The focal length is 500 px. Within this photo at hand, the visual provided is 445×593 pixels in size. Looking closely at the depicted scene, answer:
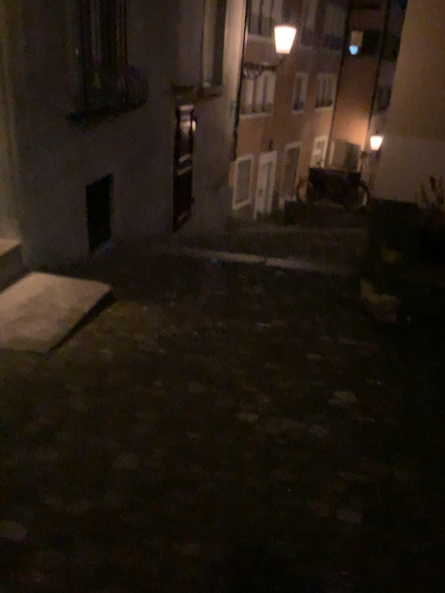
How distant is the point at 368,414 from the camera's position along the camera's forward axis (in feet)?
8.09

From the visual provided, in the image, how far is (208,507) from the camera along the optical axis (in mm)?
1739

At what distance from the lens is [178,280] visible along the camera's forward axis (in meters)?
4.32

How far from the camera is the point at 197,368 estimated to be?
2750 millimetres

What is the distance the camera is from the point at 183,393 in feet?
8.10

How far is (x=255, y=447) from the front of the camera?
2.10 meters

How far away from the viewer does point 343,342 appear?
330 cm

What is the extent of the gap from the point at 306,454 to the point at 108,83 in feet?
11.8

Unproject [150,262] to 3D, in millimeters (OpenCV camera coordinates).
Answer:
(-686, -273, 4812)

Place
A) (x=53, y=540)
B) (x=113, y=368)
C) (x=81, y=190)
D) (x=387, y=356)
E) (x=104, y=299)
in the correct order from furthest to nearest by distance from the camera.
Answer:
(x=81, y=190) → (x=104, y=299) → (x=387, y=356) → (x=113, y=368) → (x=53, y=540)

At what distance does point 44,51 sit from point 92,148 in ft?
3.65

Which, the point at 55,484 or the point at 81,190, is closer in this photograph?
the point at 55,484

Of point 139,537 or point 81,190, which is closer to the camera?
point 139,537

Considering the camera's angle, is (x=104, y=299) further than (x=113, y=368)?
Yes

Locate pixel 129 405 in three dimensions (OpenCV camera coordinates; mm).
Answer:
(-426, 535, 2309)

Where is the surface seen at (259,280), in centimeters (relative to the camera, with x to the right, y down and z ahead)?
(35, -9, 458)

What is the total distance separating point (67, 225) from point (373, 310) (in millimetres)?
2593

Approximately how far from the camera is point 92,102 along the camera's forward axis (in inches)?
166

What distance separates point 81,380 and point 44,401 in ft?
0.80

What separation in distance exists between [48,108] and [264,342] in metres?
2.33

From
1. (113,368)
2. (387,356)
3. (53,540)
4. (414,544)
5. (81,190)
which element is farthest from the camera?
(81,190)

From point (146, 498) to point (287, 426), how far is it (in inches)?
30.8

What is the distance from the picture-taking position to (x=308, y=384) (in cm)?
269
